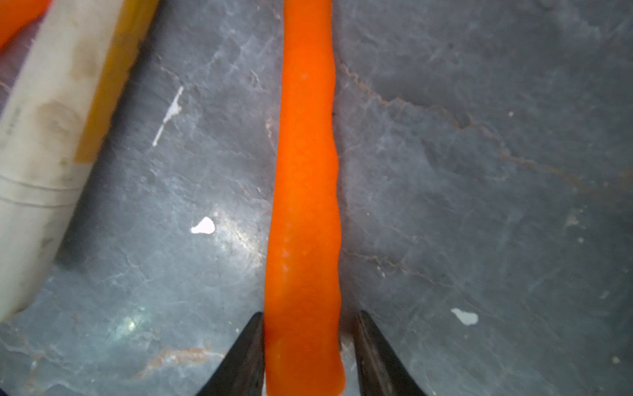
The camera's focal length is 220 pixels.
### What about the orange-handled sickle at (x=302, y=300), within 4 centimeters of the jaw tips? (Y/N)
Y

